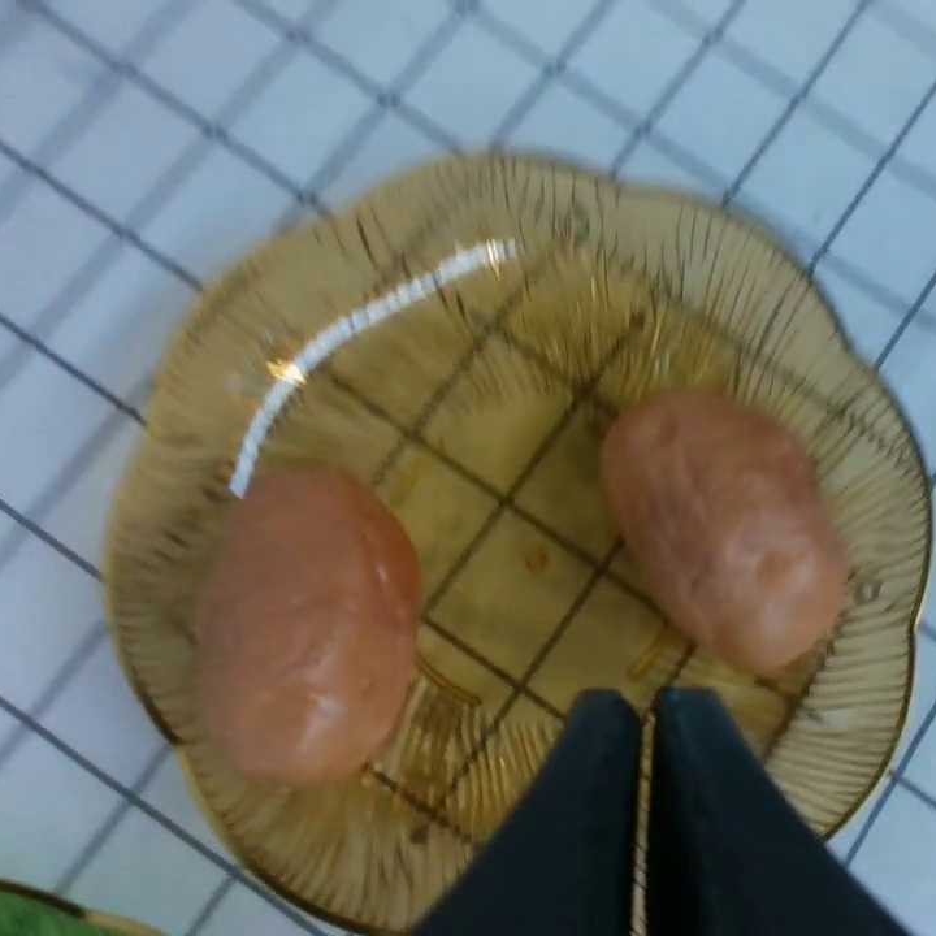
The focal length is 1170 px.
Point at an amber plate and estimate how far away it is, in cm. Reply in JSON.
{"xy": [558, 290], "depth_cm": 41.6}
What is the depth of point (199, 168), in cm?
42.0
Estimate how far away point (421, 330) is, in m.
0.41
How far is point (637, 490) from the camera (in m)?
0.36
